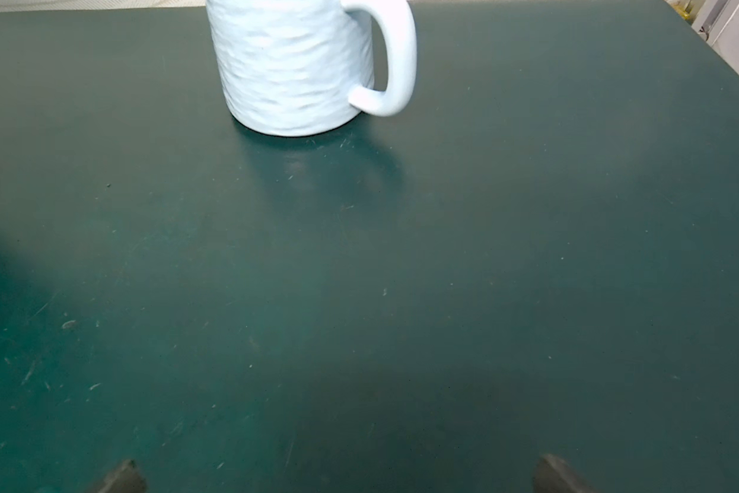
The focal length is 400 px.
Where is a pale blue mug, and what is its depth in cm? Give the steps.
Location: (287, 31)
Edges: (212, 41), (406, 0)
Span in the image = √((406 - 212)² + (41 - 0)²) = 198 px
Real span ≈ 11.2 cm
Depth = focal length · real span / span in the image = 400 · 11.2 / 198 = 22.6 cm
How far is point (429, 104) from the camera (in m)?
0.28
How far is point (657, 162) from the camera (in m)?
0.25
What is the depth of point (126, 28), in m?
0.37
